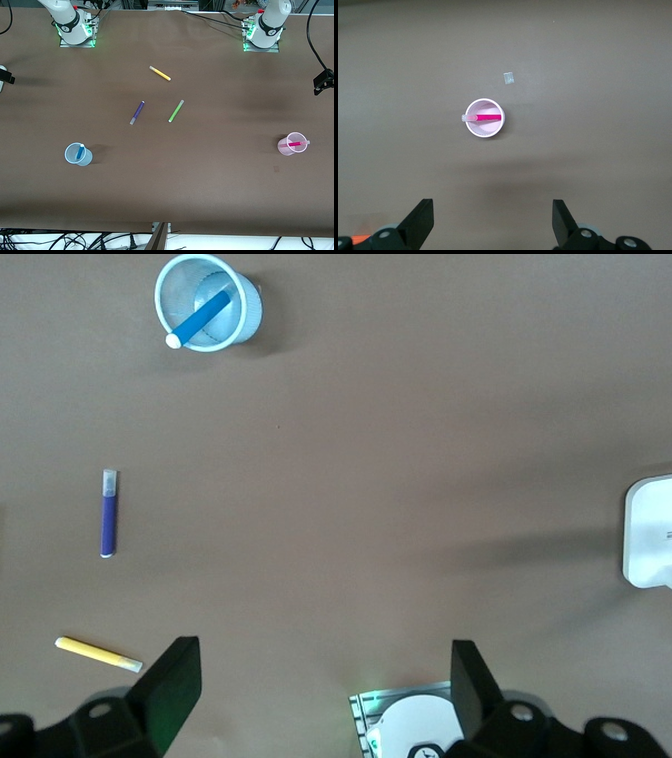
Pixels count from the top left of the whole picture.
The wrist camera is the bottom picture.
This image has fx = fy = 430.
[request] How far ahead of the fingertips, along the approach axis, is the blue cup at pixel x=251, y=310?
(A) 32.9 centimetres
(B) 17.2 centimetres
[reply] A
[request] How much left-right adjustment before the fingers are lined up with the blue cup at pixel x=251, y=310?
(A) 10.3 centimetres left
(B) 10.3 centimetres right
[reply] A
